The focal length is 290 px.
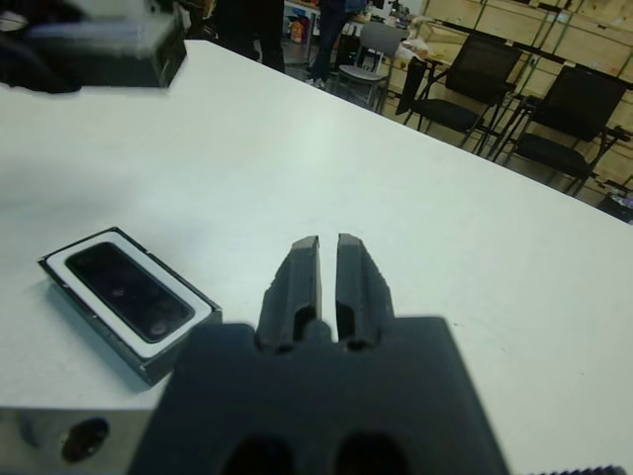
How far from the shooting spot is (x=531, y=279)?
11.57 inches

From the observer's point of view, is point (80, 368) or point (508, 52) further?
point (508, 52)

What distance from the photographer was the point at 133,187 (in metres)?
0.277

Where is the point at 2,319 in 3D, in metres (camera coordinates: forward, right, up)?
(0.165, -0.190, -0.038)

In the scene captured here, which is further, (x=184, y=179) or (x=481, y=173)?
(x=481, y=173)

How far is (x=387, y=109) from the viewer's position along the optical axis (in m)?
2.463

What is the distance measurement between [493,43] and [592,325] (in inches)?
90.53

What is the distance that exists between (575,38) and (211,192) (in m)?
2.429

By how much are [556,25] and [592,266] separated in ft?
7.369

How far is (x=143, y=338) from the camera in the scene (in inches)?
5.80

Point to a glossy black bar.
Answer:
(129, 290)

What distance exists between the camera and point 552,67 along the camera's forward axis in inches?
70.34

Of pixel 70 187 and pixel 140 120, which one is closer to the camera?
pixel 70 187

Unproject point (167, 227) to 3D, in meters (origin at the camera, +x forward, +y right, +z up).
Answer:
(0.249, -0.135, 0.023)

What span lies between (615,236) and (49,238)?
0.643m

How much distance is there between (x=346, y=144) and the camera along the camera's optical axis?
0.451 m

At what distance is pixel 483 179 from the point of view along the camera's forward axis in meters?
0.455

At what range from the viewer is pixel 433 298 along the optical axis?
0.814 ft
